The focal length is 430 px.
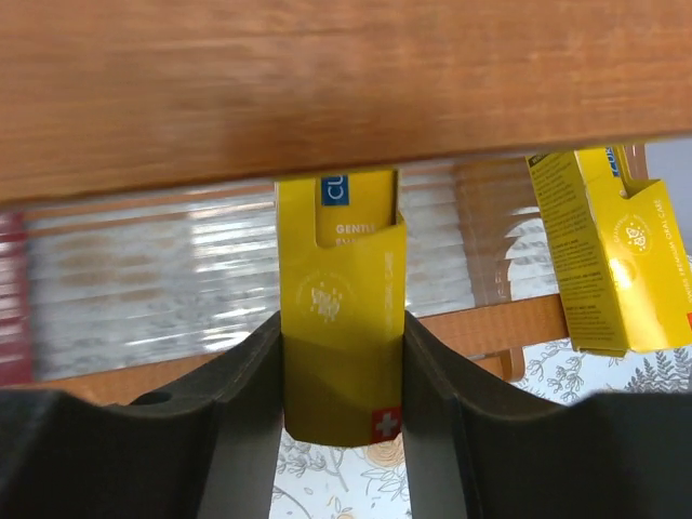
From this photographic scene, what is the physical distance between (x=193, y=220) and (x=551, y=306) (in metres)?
0.255

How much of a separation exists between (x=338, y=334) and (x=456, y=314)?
8.0 centimetres

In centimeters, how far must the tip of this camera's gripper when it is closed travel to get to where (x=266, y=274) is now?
18.8

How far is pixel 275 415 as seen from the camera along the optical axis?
4.74 inches

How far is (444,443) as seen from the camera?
0.079 meters

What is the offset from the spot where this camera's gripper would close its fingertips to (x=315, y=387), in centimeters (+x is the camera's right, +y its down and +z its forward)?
(-0.7, 1.6, -2.8)

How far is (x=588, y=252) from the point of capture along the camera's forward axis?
0.163 meters

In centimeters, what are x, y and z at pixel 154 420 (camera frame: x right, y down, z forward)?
(-2.2, 1.7, 4.7)

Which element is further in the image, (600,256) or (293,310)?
(600,256)

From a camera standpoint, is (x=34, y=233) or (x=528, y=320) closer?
(x=528, y=320)

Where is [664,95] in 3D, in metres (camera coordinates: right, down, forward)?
(0.039, -0.021, 0.051)

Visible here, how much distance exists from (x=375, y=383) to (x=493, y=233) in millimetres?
249

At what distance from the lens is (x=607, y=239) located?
0.510ft

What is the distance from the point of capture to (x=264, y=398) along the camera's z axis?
0.350ft

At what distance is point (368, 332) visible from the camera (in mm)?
119

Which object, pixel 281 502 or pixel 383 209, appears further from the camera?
pixel 281 502

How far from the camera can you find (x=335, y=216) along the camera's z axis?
0.378 feet

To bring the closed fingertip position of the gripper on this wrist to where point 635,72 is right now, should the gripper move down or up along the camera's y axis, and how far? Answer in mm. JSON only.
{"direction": "up", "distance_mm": 42}

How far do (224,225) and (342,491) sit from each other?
0.718 feet

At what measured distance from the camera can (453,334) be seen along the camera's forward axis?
0.589 feet

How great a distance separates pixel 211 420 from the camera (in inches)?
2.63

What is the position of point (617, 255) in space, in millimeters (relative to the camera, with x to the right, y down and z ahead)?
(100, -3, 155)

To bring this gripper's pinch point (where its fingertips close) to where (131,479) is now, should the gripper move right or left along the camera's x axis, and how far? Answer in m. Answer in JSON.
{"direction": "left", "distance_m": 0.024}

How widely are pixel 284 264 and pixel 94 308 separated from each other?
0.255 meters

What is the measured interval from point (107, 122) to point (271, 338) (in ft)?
0.268

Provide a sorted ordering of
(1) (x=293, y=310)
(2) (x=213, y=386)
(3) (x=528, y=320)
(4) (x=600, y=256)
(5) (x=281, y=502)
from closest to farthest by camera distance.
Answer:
(2) (x=213, y=386) → (1) (x=293, y=310) → (4) (x=600, y=256) → (3) (x=528, y=320) → (5) (x=281, y=502)

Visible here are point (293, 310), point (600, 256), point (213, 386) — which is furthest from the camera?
point (600, 256)
